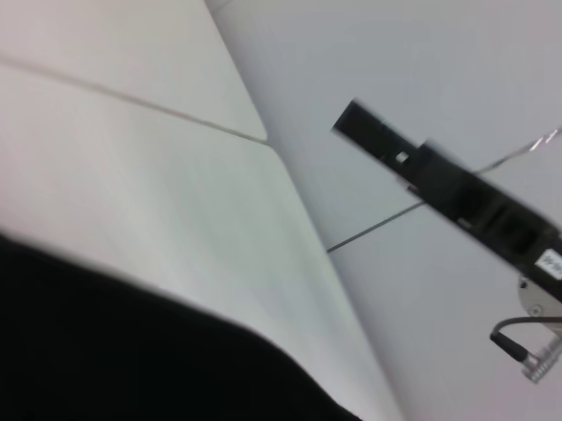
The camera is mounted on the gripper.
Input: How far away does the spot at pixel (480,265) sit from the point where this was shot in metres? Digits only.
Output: 0.690
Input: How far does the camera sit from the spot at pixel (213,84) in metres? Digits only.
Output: 0.678
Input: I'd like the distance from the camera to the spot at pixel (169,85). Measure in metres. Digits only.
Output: 0.569
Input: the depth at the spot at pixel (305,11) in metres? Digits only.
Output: 0.762
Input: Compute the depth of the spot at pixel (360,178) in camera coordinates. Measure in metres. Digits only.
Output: 0.741
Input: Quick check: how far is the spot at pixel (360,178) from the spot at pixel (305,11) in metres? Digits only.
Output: 0.229
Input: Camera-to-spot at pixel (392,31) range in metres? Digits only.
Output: 0.720
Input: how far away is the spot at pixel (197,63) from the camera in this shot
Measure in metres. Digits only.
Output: 0.668
